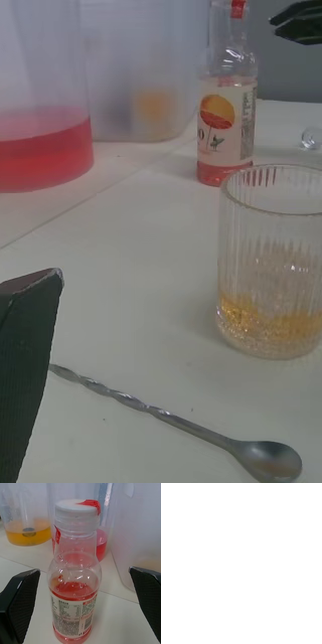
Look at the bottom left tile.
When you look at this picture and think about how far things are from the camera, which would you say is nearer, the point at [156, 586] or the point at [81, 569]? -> the point at [156, 586]
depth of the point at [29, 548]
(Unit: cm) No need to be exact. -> roughly 43 centimeters
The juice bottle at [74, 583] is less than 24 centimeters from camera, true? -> yes
